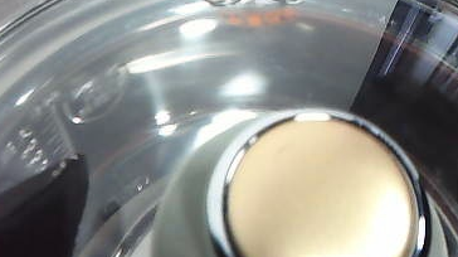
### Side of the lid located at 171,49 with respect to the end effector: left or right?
Left

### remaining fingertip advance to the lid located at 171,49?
8.8 cm

